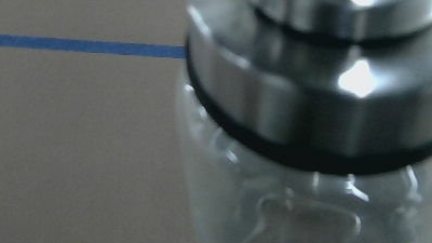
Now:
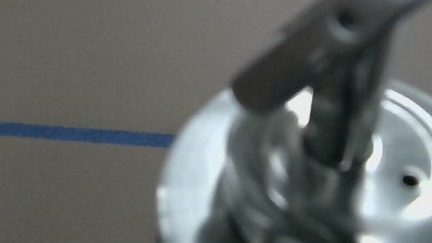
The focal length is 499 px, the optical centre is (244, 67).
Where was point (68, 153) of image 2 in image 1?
[98, 64]
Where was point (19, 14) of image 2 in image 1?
out of view
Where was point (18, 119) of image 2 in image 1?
[50, 34]
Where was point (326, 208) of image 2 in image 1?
moved
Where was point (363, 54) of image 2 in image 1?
moved
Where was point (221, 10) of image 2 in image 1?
out of view
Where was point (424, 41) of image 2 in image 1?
out of view
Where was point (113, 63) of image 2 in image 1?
out of view
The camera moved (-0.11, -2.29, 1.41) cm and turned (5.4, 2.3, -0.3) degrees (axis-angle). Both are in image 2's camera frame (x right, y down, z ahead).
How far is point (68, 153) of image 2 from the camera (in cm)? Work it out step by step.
Match in image 1: (98, 64)
Lens distortion: small
Corrected for the turn = (98, 64) rotated by (-5.4, -2.3, 0.3) degrees = (75, 111)
Parallax in y = 111 − 153 = -42 px
Pixels from centre = 111 − 67 = 44 px
Depth = (focal length × move down − pixels from centre × move ahead) / parallax = (499 × (-2.29) − 44 × 1.41) / (-42) = (-1142.71 − 62.04) / (-42) = -1204.75 / (-42) = 28.7 cm
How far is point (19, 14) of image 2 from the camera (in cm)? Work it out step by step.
Match in image 1: out of view, so can't triangulate
Estimated depth ≈ 37.6 cm
